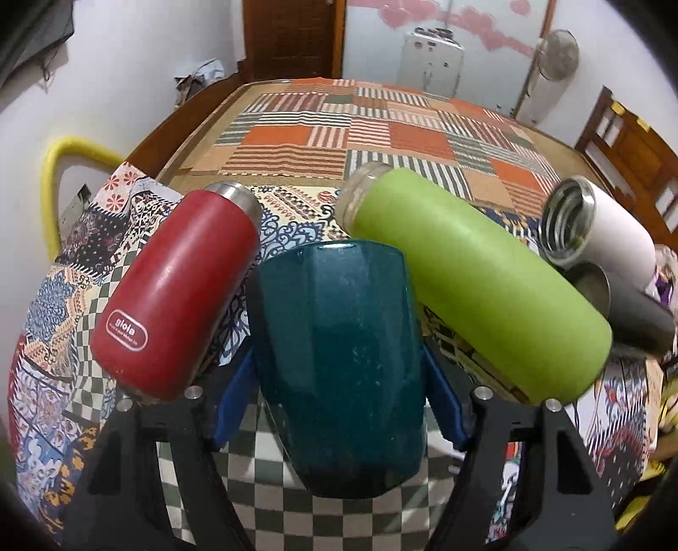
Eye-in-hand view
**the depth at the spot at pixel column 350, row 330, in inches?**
It's about 2.9 inches away.

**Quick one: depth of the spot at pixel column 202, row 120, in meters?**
Its depth is about 0.655 meters.

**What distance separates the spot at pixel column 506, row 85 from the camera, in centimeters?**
The camera is 128.5 centimeters from the spot at pixel column 506, row 85.

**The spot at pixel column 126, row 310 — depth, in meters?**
0.081 meters, roughly.

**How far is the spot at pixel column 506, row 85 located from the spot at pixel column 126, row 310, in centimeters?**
approx 232.3 centimeters

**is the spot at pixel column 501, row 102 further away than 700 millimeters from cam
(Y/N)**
Y

